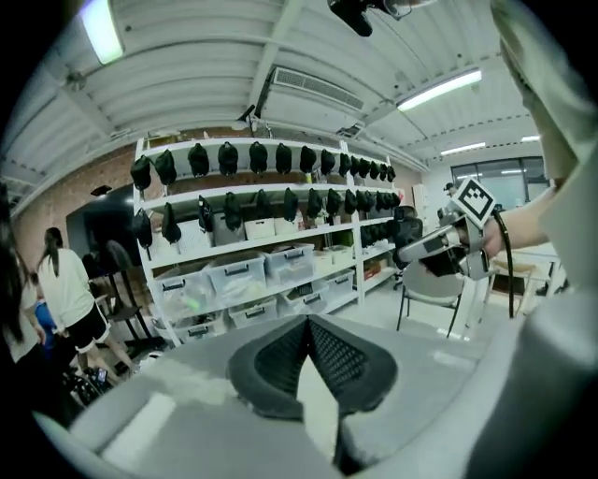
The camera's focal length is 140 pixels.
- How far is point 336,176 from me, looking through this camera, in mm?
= 1916
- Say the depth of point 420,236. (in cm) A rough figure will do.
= 137
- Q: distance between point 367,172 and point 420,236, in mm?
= 1001
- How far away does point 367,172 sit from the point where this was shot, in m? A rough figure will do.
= 1.55
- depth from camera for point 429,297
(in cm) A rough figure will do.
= 79
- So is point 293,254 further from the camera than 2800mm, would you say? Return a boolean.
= false
